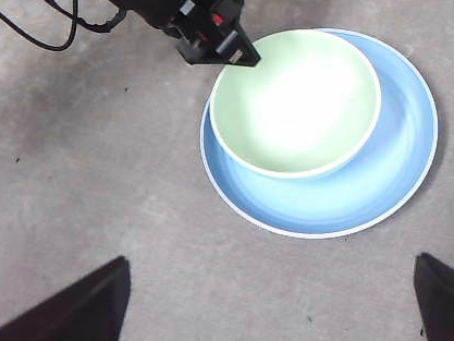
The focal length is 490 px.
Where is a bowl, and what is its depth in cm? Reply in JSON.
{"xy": [296, 100], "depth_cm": 44.0}
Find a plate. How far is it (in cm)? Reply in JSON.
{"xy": [399, 166], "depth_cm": 41.1}
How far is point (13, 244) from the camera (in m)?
0.43
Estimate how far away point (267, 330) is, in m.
0.37
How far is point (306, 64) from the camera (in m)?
0.43
